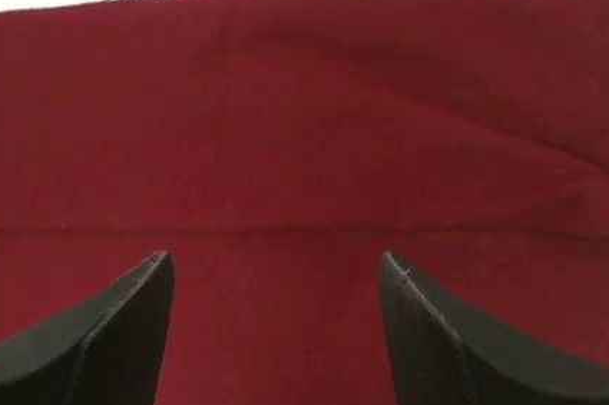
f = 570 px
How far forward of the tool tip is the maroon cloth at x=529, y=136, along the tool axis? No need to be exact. about 71 mm
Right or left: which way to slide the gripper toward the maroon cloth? right
